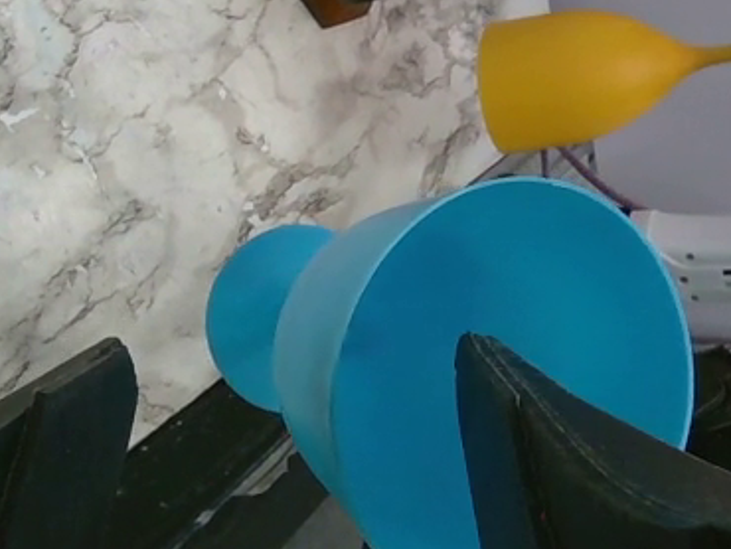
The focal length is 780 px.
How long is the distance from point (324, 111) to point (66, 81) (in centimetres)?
19.6

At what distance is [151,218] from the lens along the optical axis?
39.9 centimetres

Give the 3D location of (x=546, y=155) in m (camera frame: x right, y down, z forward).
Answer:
(0.183, -0.122, 0.792)

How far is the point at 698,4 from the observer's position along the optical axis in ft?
2.506

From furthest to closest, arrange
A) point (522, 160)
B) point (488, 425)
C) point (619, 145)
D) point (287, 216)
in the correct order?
point (619, 145) → point (522, 160) → point (287, 216) → point (488, 425)

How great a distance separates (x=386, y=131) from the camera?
0.571 m

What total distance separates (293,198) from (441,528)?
0.337m

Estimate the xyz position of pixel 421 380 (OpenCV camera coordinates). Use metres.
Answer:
(0.015, 0.027, 0.204)

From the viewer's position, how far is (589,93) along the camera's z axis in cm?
43.4

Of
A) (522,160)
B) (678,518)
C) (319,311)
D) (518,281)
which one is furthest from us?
(522,160)

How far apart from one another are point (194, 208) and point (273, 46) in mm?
119

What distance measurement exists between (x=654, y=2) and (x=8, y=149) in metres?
0.673

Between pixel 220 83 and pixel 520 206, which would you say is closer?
pixel 520 206

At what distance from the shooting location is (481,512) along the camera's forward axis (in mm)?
129

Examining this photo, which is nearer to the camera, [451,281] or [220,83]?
[451,281]

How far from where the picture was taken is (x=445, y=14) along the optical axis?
0.632 metres

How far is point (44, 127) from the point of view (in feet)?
1.133

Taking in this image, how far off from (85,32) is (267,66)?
128 millimetres

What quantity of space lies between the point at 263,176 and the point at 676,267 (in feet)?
0.953

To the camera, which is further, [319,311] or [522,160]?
[522,160]

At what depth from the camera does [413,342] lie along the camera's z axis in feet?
0.658

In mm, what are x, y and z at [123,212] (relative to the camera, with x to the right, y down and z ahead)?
(-122, -31, 384)

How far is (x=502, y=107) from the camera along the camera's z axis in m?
0.454
